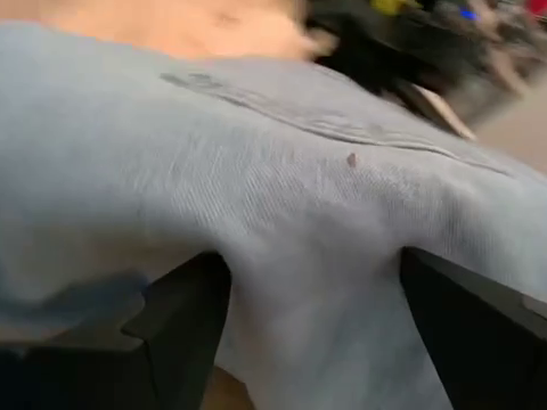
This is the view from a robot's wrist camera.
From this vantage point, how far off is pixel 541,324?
roughly 6.1 cm
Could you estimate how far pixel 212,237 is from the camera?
roughly 8.9 cm
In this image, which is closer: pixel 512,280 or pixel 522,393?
pixel 522,393
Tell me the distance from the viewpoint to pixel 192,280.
roughly 8.0 cm
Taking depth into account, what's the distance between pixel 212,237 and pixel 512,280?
roughly 8.4 cm
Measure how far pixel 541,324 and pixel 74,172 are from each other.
roughly 10.5 cm
